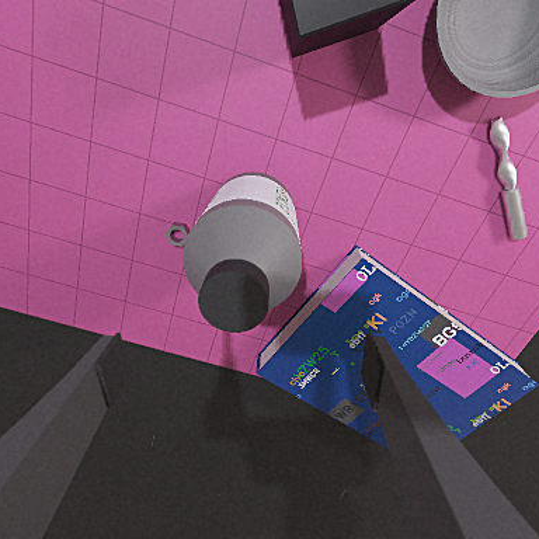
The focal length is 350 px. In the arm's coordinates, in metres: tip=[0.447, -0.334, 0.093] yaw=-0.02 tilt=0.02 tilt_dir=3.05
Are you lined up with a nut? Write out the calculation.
Nut: at (173, 237)
Going straight down, the gripper lands at: (250, 304)
Offset right in the picture ≈ -0.071 m
Offset up in the picture ≈ -0.017 m, after correcting for the viewing angle (in raw pixels, the point is above the landing spot)
Picture right, in the arm's axes = (cos(yaw), sin(yaw)) = (cos(-0.02), sin(-0.02)) = (1.000, -0.020)
Picture up, in the arm's axes = (-sin(yaw), cos(yaw)) = (0.020, 1.000)
Move = offset right · picture right + offset up · picture up = -0.071 · (1.000, -0.020) + (-0.017) · (0.020, 1.000) = (-0.071, -0.016) m
Target = tip + move = (0.447, -0.334) + (-0.071, -0.016) = (0.376, -0.350) m
Distance to move = √((-0.071)² + (-0.016)²) = 0.073 m
Lined up (within 0.02 m)? 0.073 ≥ 0.02, so no
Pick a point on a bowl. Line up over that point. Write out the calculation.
Bowl: at (517, 41)
Going straight down, the gripper lands at: (250, 304)
Offset right in the picture ≈ 0.155 m
Offset up in the picture ≈ 0.108 m
Picture right, in the arm's axes = (cos(yaw), sin(yaw)) = (cos(-0.02), sin(-0.02)) = (1.000, -0.020)
Picture up, in the arm's axes = (-sin(yaw), cos(yaw)) = (0.020, 1.000)
Move = offset right · picture right + offset up · picture up = 0.155 · (1.000, -0.020) + 0.108 · (0.020, 1.000) = (0.157, 0.105) m
Target = tip + move = (0.447, -0.334) + (0.157, 0.105) = (0.604, -0.229) m
Distance to move = √(0.157² + 0.105²) = 0.189 m
Lined up to begin with (within 0.02 m)? 0.189 ≥ 0.02, so no
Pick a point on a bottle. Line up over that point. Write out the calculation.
Bottle: at (244, 251)
Going straight down, the gripper lands at: (250, 304)
Offset right in the picture ≈ -0.003 m
Offset up in the picture ≈ 0.016 m
Picture right, in the arm's axes = (cos(yaw), sin(yaw)) = (cos(-0.02), sin(-0.02)) = (1.000, -0.020)
Picture up, in the arm's axes = (-sin(yaw), cos(yaw)) = (0.020, 1.000)
Move = offset right · picture right + offset up · picture up = -0.003 · (1.000, -0.020) + 0.016 · (0.020, 1.000) = (-0.003, 0.016) m
Target = tip + move = (0.447, -0.334) + (-0.003, 0.016) = (0.444, -0.318) m
Distance to move = √((-0.003)² + 0.016²) = 0.016 m
Lined up to begin with (within 0.02 m)? 0.016 < 0.02, so yes
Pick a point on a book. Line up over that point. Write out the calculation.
Book: at (417, 337)
Going straight down, the gripper lands at: (250, 304)
Offset right in the picture ≈ 0.122 m
Offset up in the picture ≈ -0.094 m
Picture right, in the arm's axes = (cos(yaw), sin(yaw)) = (cos(-0.02), sin(-0.02)) = (1.000, -0.020)
Picture up, in the arm's axes = (-sin(yaw), cos(yaw)) = (0.020, 1.000)
Move = offset right · picture right + offset up · picture up = 0.122 · (1.000, -0.020) + (-0.094) · (0.020, 1.000) = (0.120, -0.096) m
Target = tip + move = (0.447, -0.334) + (0.120, -0.096) = (0.567, -0.430) m
Distance to move = √(0.120² + (-0.096)²) = 0.154 m
Lined up to begin with (within 0.02 m)? 0.154 ≥ 0.02, so no
